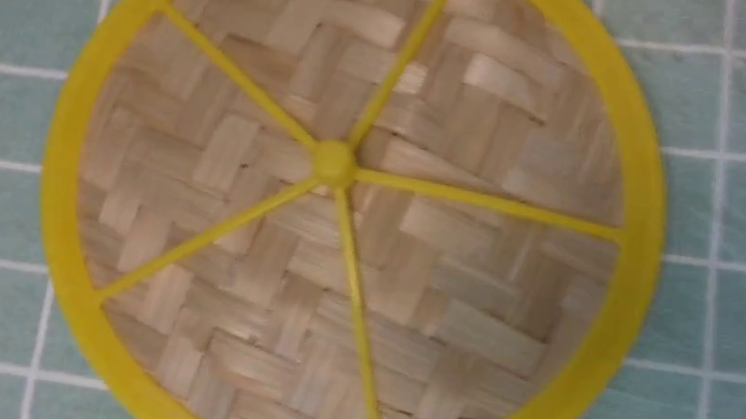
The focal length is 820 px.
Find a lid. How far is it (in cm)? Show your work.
Pixel: (335, 215)
Endpoints: (42, 224), (664, 224)
Apparent span = 664 - 42 = 622 px
True span: about 21.1 cm
Depth = focal length * true span / apparent span = 820 * 21.1 / 622 = 27.8 cm
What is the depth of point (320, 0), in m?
0.285
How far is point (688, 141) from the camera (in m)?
0.289
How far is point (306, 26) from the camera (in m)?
0.281
